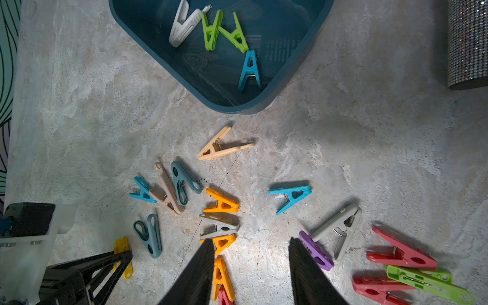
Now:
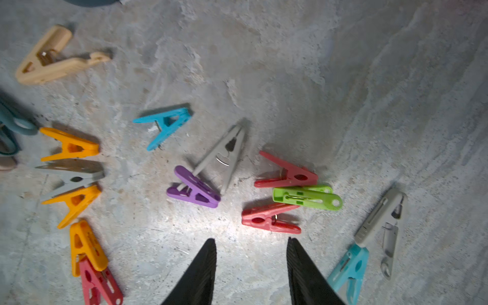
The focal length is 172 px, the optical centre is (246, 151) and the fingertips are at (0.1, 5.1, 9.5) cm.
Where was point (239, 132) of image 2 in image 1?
[357, 212]
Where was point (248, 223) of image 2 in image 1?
[362, 292]
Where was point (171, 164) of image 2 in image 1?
[291, 226]
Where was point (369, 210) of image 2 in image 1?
out of view
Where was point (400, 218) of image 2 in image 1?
out of view
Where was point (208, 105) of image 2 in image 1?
[325, 183]
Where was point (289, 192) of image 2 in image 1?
[406, 273]
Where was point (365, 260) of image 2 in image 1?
out of view
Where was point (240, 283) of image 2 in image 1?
out of view
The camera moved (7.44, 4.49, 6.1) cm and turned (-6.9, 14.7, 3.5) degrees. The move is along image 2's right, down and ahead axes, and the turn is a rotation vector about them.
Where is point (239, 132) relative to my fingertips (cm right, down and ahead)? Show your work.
Same point in image 1: (357, 212)
Lens distortion: small
Corrected for the turn = (357, 212) rotated by (6.9, -14.7, -3.5) degrees = (302, 179)
Shift in x = 302 - 239 = 63 px
Pixels from centre = 302 - 246 = 56 px
Depth = (focal length × move right - pixels from centre × move ahead) / shift = (172 × 7.44 - 56 × 6.1) / 63 = (1279.68 - 341.6) / 63 = 938.08 / 63 = 14.9 cm
Right of the camera = (x - centre x) × depth / focal length = (239 - 246) × 14.9 / 172 = -0.6 cm
Down from the camera = (y - centre y) × depth / focal length = (132 - 151) × 14.9 / 172 = -1.6 cm
Offset = (right, down, depth) - fingertips = (-0.6, -1.6, 14.9) - (0.1, 5.1, 9.5) = (-0.7, -6.7, 5.4) cm
Between the fingers? no
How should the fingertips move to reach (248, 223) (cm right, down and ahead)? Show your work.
Same point in image 1: (362, 292)
Lens distortion: small
Corrected for the turn = (362, 292) rotated by (6.9, -14.7, -3.5) degrees = (306, 242)
Shift in x = 306 - 248 = 58 px
Pixels from centre = 306 - 246 = 60 px
Depth = (focal length × move right - pixels from centre × move ahead) / shift = (172 × 7.44 - 60 × 6.1) / 58 = (1279.68 - 366) / 58 = 913.68 / 58 = 15.8 cm
Right of the camera ≈ 0.3 cm
Down from the camera ≈ 6.2 cm
Offset = (right, down, depth) - fingertips = (0.3, 6.2, 15.8) - (0.1, 5.1, 9.5) = (0.2, 1.1, 6.3) cm
Between the fingers? no
